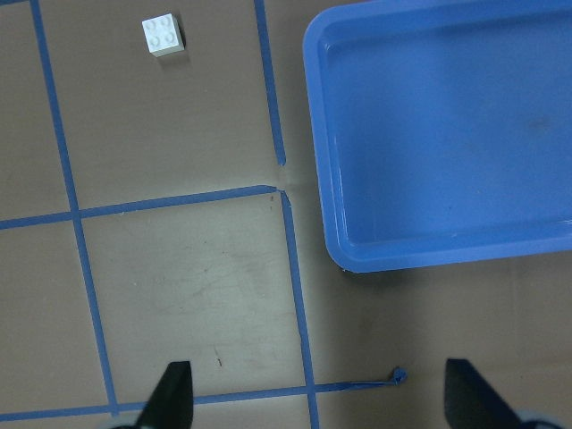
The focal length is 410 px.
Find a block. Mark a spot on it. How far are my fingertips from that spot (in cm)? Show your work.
Where the fingertips would meet: pixel (320, 364), depth ~ 16.0 cm
Block: pixel (162, 29), depth ~ 43.4 cm
Ahead = object depth - fingertip depth = 43.4 - 16.0 = 27.4 cm
Right of the fingertips ~ -14.6 cm
Down from the fingertips ~ -25.3 cm
Total distance = sqrt(ahead**2 + right**2 + down**2) = sqrt(27.4**2 + (-14.6)**2 + (-25.3)**2) = 40.1 cm
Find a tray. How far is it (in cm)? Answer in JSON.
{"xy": [441, 102], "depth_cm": 43.5}
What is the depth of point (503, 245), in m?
0.422
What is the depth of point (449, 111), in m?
0.436
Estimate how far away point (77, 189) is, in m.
0.474
